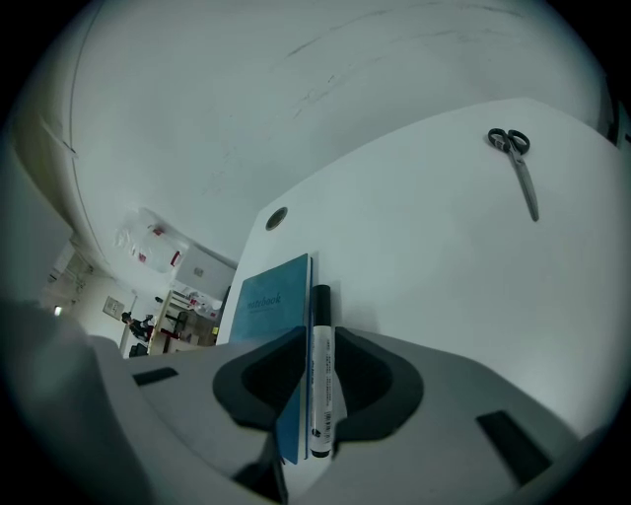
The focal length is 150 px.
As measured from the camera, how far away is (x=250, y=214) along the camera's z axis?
686 mm

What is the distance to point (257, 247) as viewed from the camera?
30.8 centimetres

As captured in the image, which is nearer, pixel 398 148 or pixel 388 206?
pixel 388 206

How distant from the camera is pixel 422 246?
0.382ft

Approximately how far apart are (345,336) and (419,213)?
13.6 cm

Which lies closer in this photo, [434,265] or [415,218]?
[434,265]

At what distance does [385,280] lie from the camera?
0.401 feet

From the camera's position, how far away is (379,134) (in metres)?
0.393

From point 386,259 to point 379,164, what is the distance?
7.13 inches

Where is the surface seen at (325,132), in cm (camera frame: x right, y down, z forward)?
(2.8, -39.2, 40.8)

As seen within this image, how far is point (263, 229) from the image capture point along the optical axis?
13.32 inches

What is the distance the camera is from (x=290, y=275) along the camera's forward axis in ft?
0.581

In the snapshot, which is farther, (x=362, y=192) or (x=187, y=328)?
(x=187, y=328)

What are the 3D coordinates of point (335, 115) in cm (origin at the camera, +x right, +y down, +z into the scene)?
(5.7, -42.5, 36.4)

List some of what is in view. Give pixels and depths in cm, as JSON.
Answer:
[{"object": "marker", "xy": [321, 376], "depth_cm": 9.6}]

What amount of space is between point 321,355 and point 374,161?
292 mm

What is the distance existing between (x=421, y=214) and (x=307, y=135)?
472 millimetres

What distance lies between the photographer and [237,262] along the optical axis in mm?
1020
